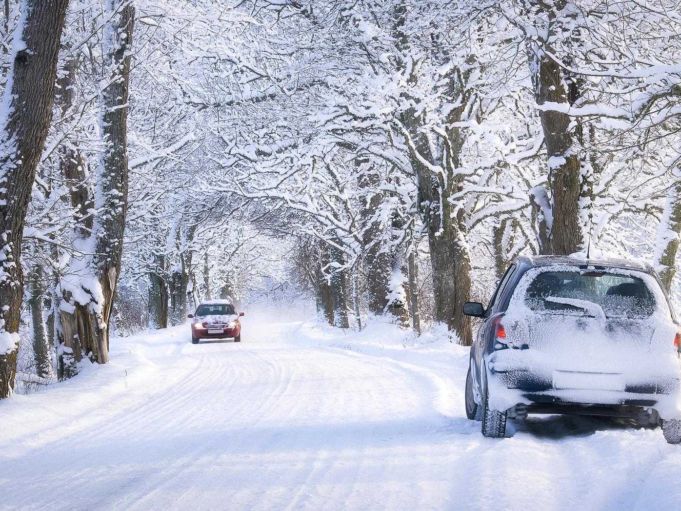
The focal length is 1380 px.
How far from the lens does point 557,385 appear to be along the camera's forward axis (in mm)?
12355

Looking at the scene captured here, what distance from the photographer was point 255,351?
4130 cm

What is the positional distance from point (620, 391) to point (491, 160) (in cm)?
2335

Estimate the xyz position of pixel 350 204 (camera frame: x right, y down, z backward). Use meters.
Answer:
(0.36, -1.93, -51.81)

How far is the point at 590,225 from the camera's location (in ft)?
81.0

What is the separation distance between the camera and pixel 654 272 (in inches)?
530

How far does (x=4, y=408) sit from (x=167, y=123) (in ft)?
71.1

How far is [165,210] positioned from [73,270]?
40739 mm

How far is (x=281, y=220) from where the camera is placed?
56.8 m

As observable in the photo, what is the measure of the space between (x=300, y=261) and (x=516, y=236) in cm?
1748

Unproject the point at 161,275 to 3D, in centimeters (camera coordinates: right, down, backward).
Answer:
(-919, 100, -7075)

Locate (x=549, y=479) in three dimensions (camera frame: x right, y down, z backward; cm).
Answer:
(152, 163, -1005)

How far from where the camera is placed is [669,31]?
19876 mm

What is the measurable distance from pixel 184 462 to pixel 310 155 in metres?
24.4

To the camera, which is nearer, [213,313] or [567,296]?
[567,296]

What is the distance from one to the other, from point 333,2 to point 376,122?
10.1ft

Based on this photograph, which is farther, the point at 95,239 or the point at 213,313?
the point at 213,313

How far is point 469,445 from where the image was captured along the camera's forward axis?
12462 millimetres

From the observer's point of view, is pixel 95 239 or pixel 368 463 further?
pixel 95 239

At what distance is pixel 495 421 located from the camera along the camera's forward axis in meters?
12.9

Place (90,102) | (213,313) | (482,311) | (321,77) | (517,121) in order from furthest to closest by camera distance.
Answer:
(213,313) → (517,121) → (321,77) → (90,102) → (482,311)

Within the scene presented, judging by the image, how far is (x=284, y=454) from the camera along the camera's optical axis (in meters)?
12.4

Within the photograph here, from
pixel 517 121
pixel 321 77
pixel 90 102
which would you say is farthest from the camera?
pixel 517 121
